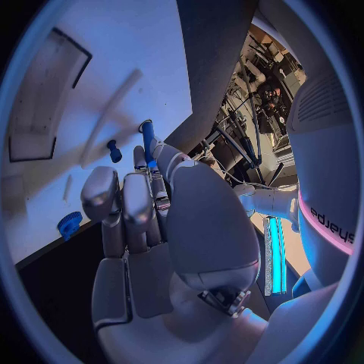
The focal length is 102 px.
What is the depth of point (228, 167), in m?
1.38
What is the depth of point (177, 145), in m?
0.35
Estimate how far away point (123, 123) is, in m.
0.10
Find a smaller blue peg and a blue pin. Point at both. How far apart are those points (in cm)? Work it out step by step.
Smaller blue peg: at (114, 150), depth ≈ 10.3 cm
Blue pin: at (148, 138), depth ≈ 12.2 cm
Offset across the image ≈ 4.0 cm
Depth offset = 12.2 - 10.3 = 1.9 cm
Straight-line distance = √(offset across the image² + depth offset²) = √(4.0² + 1.9²) = 4.4 cm
